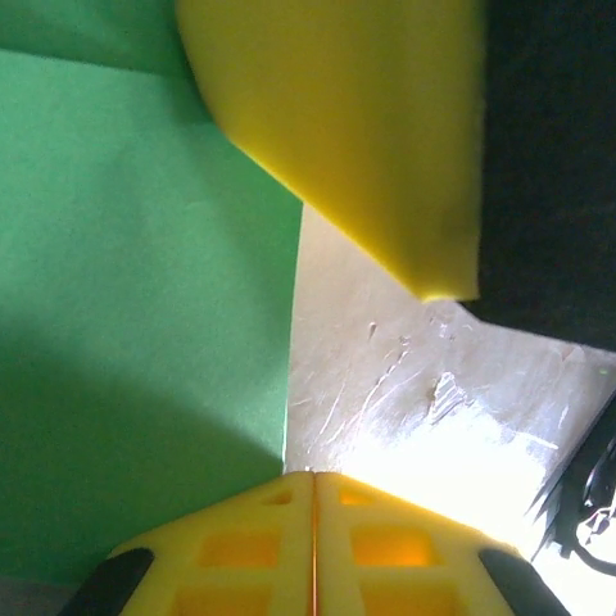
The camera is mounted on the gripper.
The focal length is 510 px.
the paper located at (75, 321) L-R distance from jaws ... left 26 mm
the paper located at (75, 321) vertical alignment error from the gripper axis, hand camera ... up 47 mm
